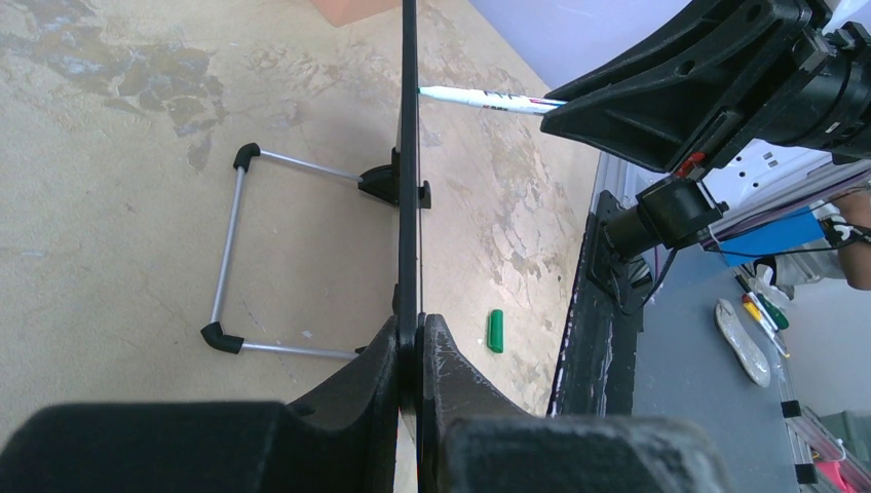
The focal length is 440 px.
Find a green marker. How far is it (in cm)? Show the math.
Pixel: (494, 328)
Edge pixels: (495, 309), (495, 352)
Size in pixels = 352 - 309 = 43 px
True size ~ 4.2 cm
Distance = focal length * true size / size in pixels = 440 * 4.2 / 43 = 43.0 cm
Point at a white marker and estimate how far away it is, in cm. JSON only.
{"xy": [476, 98], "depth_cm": 25.8}
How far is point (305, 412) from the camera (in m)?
0.071
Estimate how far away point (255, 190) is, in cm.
33.1
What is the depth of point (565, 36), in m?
0.736
